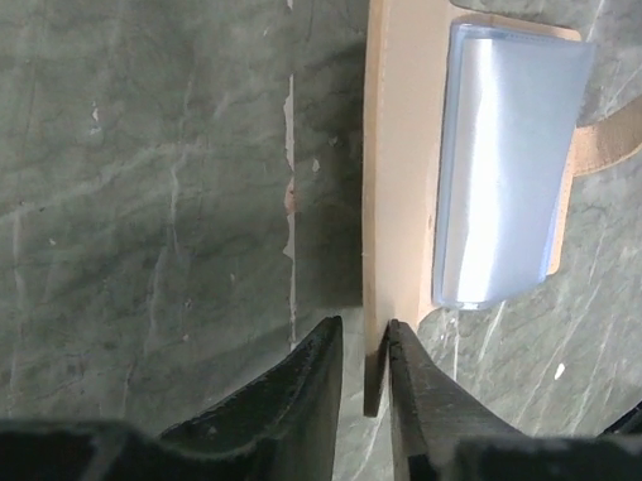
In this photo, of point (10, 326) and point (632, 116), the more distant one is point (632, 116).
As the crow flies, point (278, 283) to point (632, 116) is 16.3 cm.
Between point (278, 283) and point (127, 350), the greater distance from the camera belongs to point (278, 283).
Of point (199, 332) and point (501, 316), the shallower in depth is point (199, 332).
